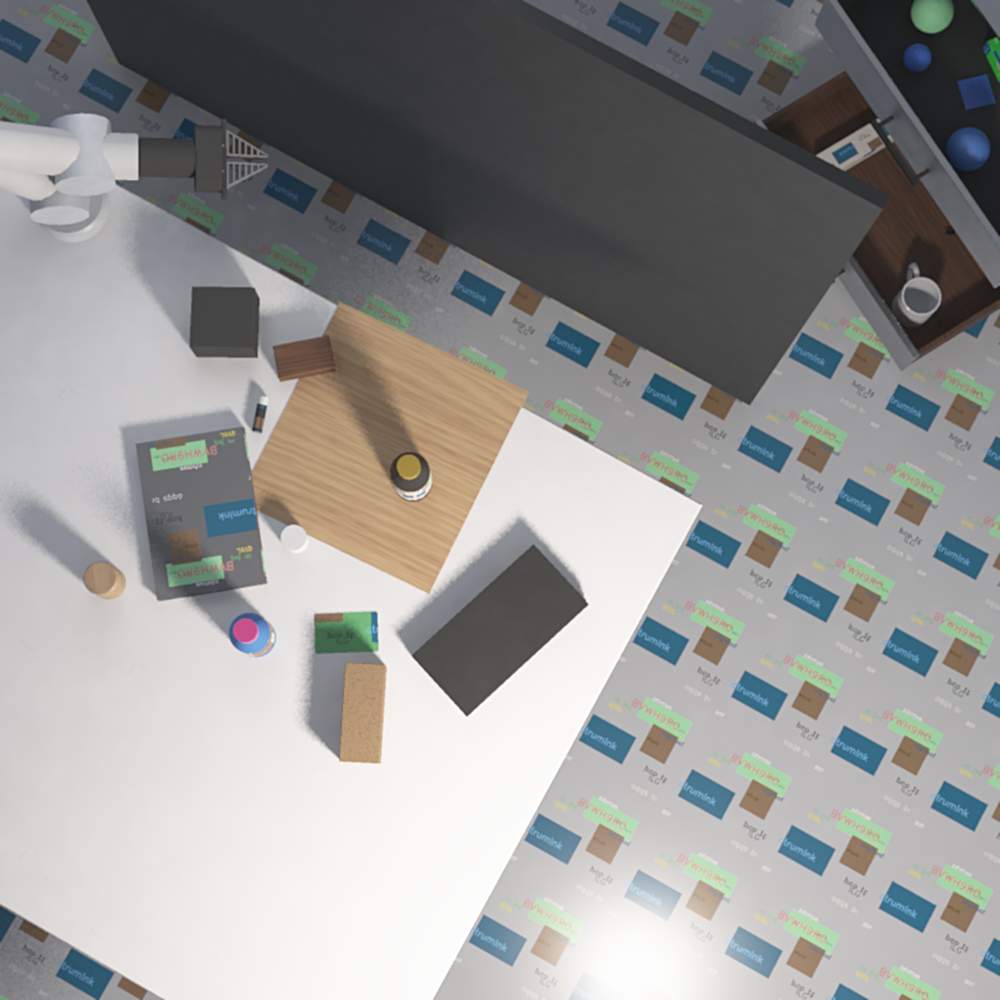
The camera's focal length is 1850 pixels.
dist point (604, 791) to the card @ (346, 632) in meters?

0.91 m.

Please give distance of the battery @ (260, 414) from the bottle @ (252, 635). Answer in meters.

0.33 m.

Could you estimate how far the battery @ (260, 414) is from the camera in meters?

2.52 m.

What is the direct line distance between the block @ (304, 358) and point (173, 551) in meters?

0.32 m.

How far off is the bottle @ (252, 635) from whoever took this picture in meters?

2.37 m.

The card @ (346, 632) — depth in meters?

2.49 m.

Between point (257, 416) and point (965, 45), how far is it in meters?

1.31 m.

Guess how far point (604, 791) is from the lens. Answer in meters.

3.24 m.

